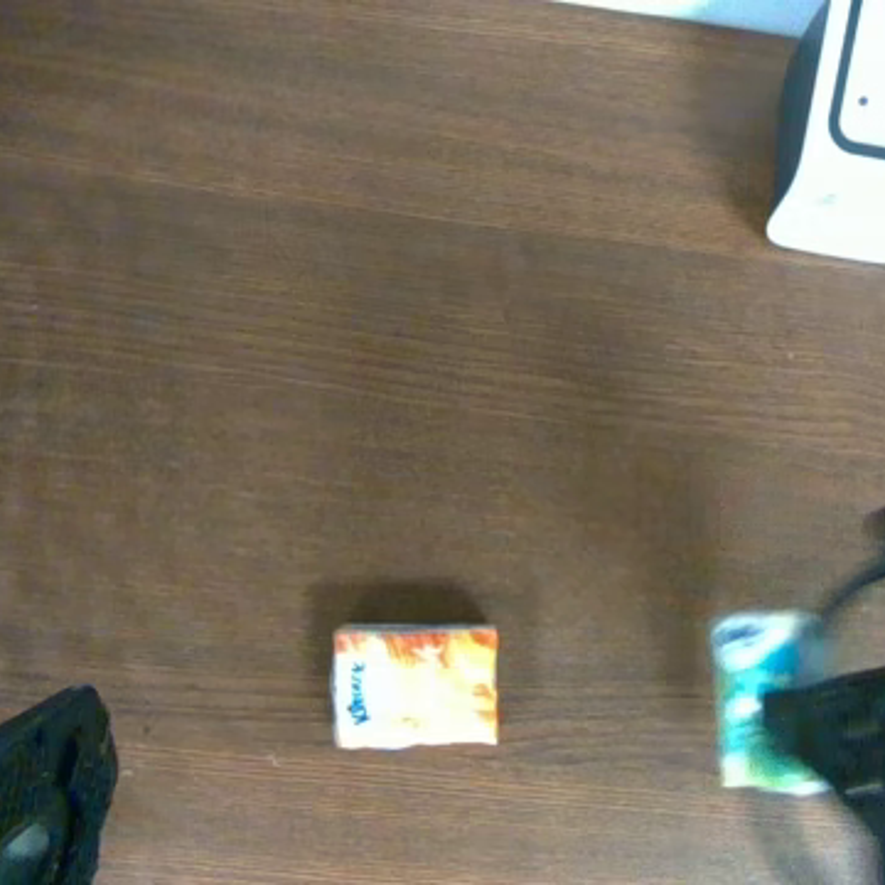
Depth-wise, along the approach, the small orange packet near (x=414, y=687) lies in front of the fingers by 0.204 m.
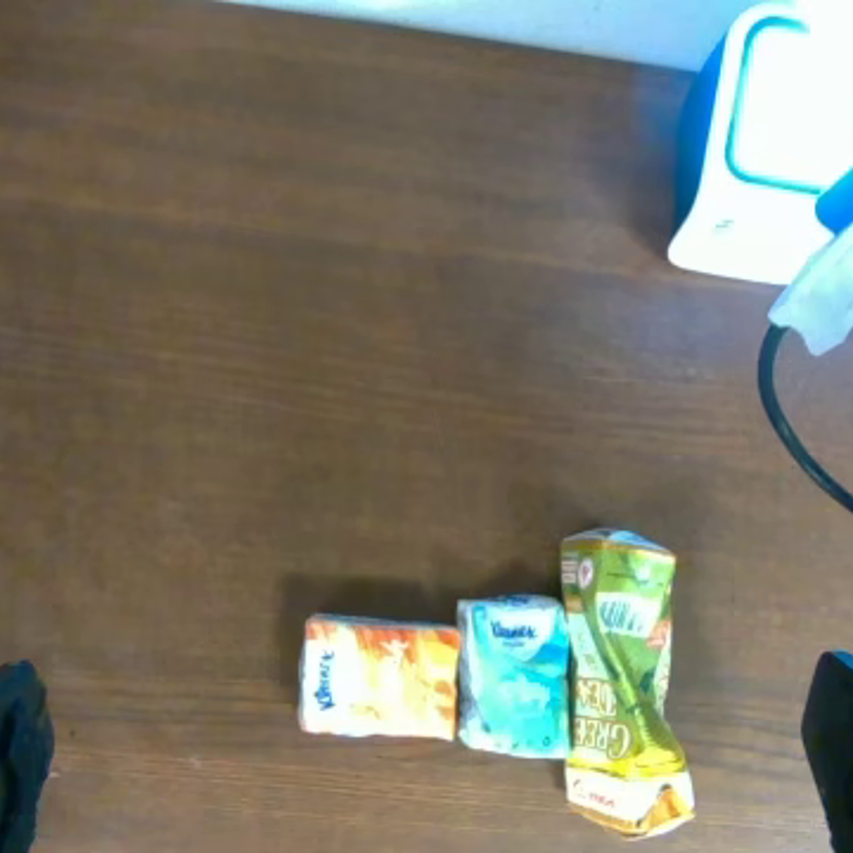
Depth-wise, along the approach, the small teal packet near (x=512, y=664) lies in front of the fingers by 0.210 m.
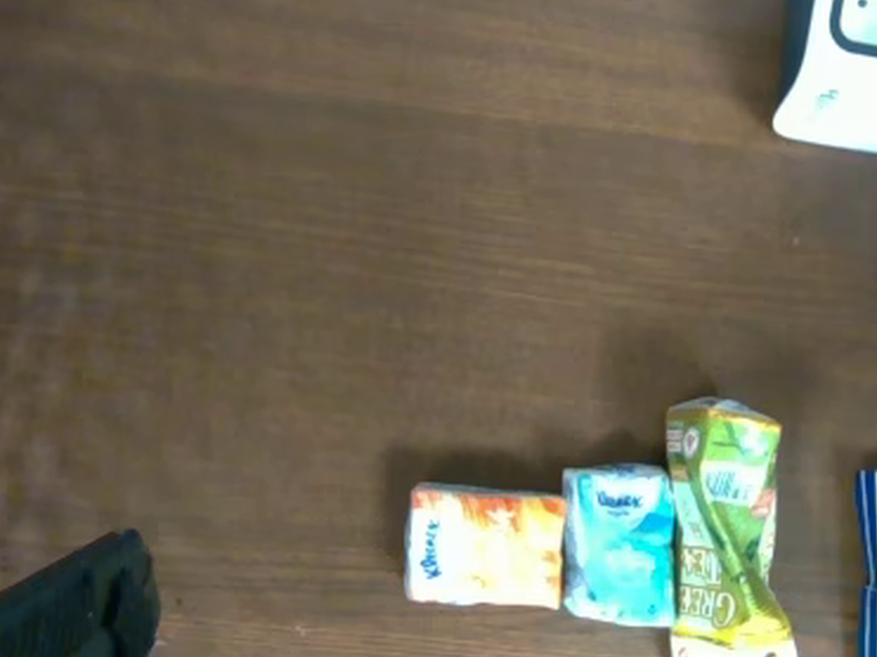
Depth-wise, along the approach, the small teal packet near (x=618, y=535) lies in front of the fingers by 0.209 m.
